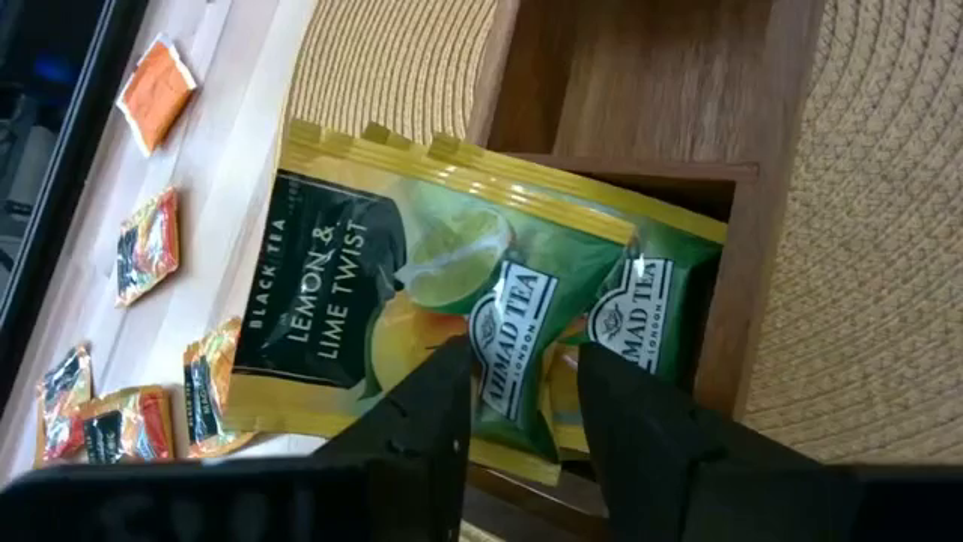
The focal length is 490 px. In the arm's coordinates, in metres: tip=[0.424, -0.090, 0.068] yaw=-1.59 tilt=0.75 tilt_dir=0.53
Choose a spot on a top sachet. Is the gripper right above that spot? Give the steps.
Top sachet: pixel (375, 288)
Going straight down, the gripper lands at: (530, 360)
Gap right in the picture: about -0.031 m
Gap up in the picture: about 0.017 m
Picture right, in the arm's axes = (cos(yaw), sin(yaw)) = (cos(-1.59), sin(-1.59)) = (-0.019, -1.000)
Picture up, in the arm's axes = (-sin(yaw), cos(yaw)) = (1.000, -0.019)
Move = gap right * picture right + gap up * picture up = -0.031 * (-0.019, -1.000) + 0.017 * (1.000, -0.019) = (0.018, 0.031) m
Goal = tip + move = (0.424, -0.090) + (0.018, 0.031) = (0.442, -0.059) m
Distance to move = sqrt(0.018^2 + 0.031^2) = 0.036 m
Lined up (within 0.02 m)? 0.036 >= 0.02, so no
